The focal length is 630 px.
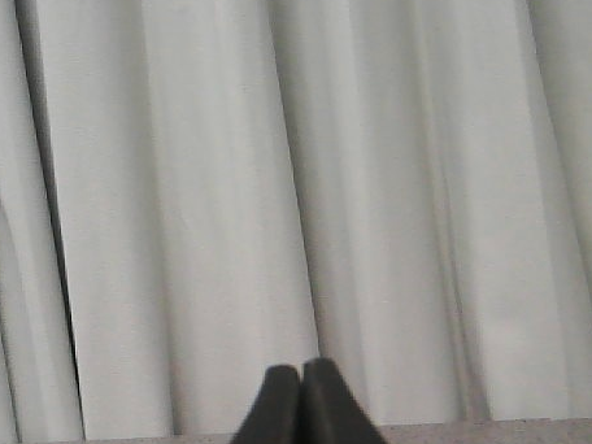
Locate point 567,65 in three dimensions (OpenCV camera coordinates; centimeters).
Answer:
(27.1, -15.6, 64.0)

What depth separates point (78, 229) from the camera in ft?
2.190

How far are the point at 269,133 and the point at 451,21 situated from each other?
0.216 meters

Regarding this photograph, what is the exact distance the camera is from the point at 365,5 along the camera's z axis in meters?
0.647

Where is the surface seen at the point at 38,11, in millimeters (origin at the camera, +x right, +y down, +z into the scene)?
(-261, -214, 659)

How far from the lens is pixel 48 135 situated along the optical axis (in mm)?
682

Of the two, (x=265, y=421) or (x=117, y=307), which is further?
(x=117, y=307)

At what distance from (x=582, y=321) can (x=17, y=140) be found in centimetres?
60.8

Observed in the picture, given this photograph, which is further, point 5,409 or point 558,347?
point 5,409

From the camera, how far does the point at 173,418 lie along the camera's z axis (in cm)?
69.5

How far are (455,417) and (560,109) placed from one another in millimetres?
333

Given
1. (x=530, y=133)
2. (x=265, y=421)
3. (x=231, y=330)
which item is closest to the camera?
(x=265, y=421)

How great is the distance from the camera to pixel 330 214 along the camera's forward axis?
67.7 centimetres

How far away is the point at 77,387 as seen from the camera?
0.694m

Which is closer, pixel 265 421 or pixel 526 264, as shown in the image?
pixel 265 421

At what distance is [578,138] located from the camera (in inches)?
25.23

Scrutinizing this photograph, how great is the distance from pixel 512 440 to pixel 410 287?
173 millimetres

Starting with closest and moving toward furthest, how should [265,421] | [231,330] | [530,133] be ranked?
[265,421] → [530,133] → [231,330]

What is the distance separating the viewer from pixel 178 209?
697 millimetres

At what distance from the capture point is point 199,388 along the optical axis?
0.703 m

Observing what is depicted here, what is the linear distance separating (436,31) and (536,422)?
41.0cm

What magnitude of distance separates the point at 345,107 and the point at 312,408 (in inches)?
23.08

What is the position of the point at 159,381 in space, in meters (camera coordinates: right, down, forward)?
(-0.147, 0.171, 0.683)
